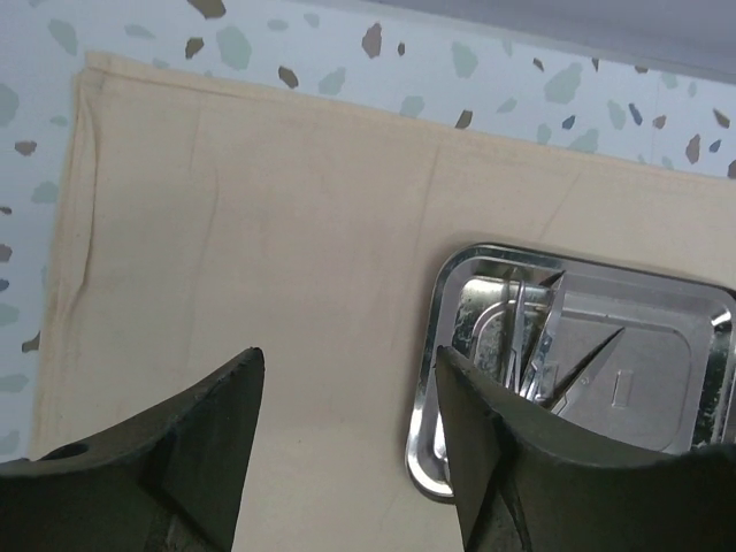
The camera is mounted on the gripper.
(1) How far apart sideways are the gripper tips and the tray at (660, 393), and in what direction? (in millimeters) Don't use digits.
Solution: right by two hundred twelve millimetres
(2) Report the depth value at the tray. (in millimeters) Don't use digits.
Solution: three hundred sixteen millimetres
